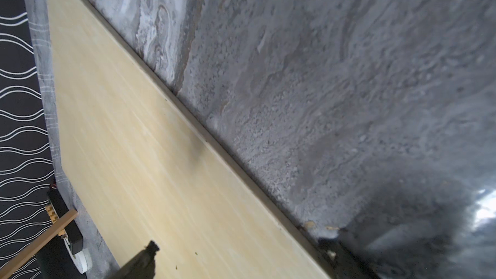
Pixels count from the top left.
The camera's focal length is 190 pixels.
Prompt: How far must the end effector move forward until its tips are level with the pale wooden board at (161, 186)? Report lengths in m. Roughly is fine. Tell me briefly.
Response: I'd say 0.07 m.

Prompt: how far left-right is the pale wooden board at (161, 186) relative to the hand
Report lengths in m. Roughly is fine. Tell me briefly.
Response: It comes to 0.07 m left.

